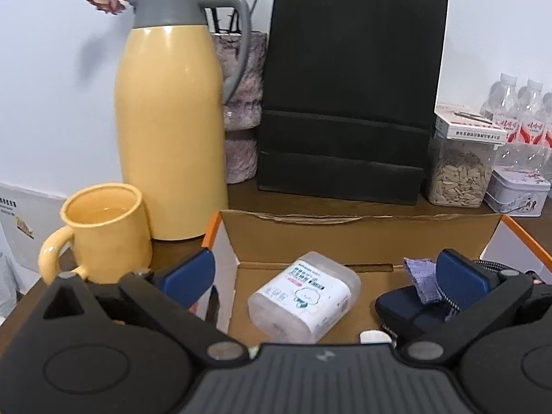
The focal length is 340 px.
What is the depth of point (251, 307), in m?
0.268
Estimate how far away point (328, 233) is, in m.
0.347
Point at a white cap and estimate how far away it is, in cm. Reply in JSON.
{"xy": [377, 335], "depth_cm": 26.4}
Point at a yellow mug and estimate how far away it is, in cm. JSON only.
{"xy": [123, 229], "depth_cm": 28.5}
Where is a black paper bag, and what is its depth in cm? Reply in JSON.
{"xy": [352, 64], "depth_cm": 46.4}
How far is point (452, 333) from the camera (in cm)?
6.5
